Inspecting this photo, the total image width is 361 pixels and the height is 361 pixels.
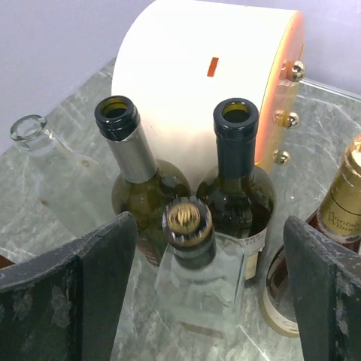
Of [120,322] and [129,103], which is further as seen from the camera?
[120,322]

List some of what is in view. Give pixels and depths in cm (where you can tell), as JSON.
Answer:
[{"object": "dark open bottle", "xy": [236, 150], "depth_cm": 21.6}, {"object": "gold cap", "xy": [189, 224], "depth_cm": 18.1}, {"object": "empty clear bottle", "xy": [38, 139]}]

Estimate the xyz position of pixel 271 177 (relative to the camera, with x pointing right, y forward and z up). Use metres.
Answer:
(0.150, 0.516, 0.004)

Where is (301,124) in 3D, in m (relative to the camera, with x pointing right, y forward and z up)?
(0.220, 0.568, 0.102)

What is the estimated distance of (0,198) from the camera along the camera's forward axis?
1.880ft

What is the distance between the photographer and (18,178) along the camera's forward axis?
0.59 metres

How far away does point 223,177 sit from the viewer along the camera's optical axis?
0.818 feet

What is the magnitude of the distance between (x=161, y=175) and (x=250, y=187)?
0.256 ft

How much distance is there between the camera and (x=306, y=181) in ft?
1.65

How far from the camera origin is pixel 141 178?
0.27m

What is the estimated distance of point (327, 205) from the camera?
0.18 metres

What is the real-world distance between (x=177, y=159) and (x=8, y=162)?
0.39 metres

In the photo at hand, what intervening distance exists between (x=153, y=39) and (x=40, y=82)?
0.38 meters

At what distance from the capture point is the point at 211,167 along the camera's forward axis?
35.3cm

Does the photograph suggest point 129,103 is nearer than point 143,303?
Yes

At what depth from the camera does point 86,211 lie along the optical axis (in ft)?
1.12

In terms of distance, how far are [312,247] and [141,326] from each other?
37.3cm

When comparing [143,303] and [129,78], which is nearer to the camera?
[129,78]
